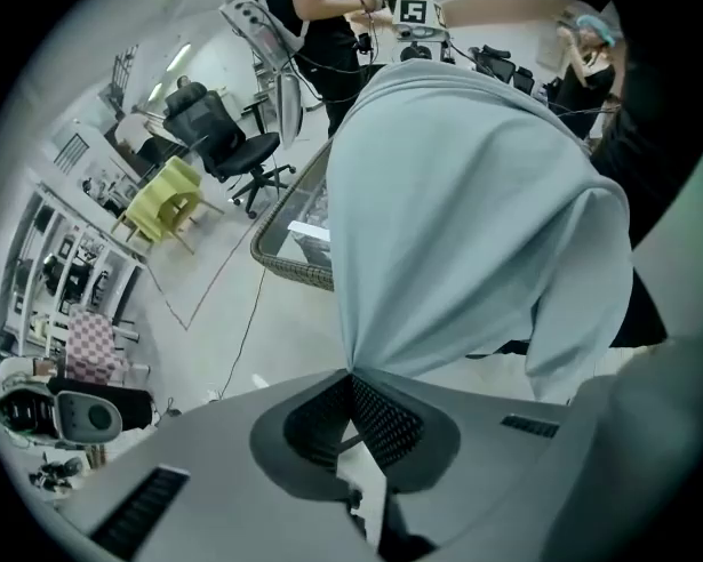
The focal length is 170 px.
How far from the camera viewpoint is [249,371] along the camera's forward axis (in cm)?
83.4

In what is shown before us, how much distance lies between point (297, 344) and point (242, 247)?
0.887 meters

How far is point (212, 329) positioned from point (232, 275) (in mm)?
408

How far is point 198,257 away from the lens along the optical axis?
1259 mm

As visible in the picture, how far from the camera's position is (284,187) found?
50.56 inches

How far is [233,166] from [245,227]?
508mm

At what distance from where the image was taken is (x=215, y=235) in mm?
1326

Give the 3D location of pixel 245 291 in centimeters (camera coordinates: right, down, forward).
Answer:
(-71.0, 7.1, 104.3)

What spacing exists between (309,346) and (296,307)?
23.4 centimetres

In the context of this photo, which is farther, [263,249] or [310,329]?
[310,329]

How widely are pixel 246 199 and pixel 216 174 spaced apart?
49.8 centimetres

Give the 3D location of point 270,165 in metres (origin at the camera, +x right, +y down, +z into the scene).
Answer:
(-0.922, -1.329, 1.647)

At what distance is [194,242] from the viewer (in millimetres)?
1355

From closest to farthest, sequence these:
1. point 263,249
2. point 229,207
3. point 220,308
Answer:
point 263,249 → point 220,308 → point 229,207

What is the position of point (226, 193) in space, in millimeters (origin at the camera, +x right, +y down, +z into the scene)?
(-1412, -1002, 1587)

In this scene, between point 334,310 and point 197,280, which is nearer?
point 334,310

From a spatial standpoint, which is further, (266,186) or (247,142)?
(266,186)

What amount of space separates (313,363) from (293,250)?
748 millimetres

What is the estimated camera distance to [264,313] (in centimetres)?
96.7

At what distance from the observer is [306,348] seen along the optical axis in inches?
33.79

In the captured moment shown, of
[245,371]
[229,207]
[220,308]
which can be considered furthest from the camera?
[229,207]

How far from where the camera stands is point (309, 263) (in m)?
0.239

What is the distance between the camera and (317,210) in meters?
0.291
